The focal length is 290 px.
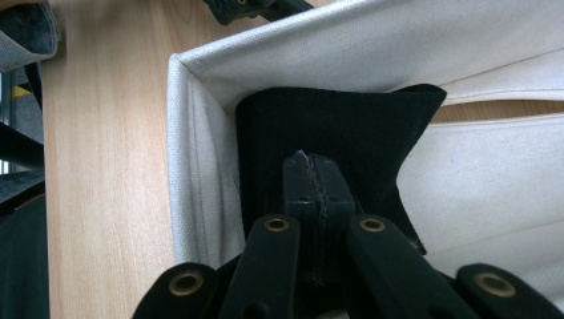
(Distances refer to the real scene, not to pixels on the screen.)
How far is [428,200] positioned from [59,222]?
0.791 ft

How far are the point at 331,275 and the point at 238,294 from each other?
1.45 inches

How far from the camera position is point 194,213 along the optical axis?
8.8 centimetres

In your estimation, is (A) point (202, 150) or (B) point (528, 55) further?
(B) point (528, 55)

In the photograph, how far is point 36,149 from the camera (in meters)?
0.39

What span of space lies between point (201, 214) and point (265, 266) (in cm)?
4.2

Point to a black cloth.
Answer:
(331, 125)

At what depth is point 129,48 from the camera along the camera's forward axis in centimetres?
22.9

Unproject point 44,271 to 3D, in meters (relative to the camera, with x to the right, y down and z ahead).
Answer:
(-0.214, 0.102, 0.260)

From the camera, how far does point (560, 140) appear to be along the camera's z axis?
15.4 cm

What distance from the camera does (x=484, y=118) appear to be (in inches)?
6.76

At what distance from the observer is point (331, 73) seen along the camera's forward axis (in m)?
0.12

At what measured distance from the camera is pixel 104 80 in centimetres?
22.4

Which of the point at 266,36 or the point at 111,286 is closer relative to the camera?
the point at 266,36

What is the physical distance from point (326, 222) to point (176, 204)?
4.3cm

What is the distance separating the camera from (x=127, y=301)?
181 mm

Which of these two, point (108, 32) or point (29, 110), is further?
point (29, 110)

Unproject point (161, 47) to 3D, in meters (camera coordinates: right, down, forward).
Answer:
(-0.093, -0.087, 0.224)
